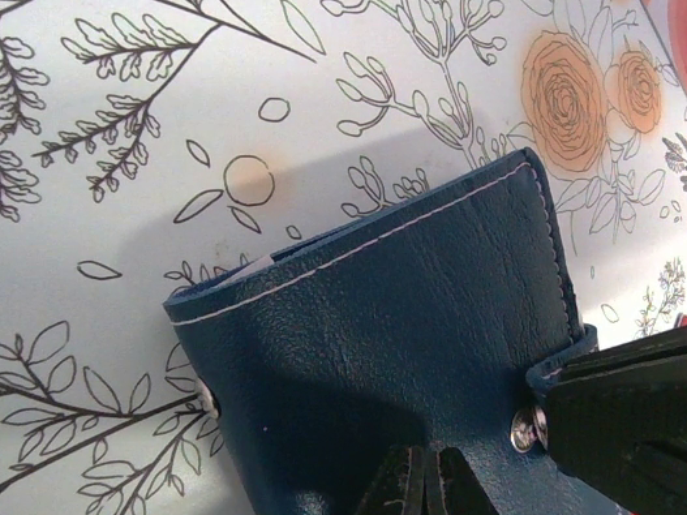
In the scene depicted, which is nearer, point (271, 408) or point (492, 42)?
point (271, 408)

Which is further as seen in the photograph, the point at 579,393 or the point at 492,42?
the point at 492,42

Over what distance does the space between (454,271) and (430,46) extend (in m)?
0.054

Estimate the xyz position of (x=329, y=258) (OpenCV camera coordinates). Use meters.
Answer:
(-0.002, 0.000, 0.088)

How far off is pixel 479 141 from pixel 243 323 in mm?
75

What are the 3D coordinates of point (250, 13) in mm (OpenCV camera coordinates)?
(-16, -42, 101)

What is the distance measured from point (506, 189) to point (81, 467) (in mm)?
83

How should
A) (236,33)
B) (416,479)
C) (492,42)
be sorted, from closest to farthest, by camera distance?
(416,479) → (236,33) → (492,42)

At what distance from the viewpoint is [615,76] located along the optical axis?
0.164 meters

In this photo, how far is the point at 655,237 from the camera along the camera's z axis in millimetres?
172

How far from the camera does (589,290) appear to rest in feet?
0.496

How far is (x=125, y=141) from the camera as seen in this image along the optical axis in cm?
8.9

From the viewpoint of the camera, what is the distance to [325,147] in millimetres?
108

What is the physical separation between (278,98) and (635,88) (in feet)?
0.414

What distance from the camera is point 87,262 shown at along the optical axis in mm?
85

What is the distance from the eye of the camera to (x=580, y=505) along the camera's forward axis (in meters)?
0.120

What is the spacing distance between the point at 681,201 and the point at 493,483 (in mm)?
134

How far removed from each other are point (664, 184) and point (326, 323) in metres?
0.145

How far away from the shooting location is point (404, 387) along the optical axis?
9.5 centimetres

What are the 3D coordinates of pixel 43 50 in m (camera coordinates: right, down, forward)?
(-0.041, -0.029, 0.084)

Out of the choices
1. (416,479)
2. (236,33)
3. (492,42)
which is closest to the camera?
(416,479)

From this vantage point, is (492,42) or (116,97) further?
(492,42)

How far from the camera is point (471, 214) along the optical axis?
0.333 feet
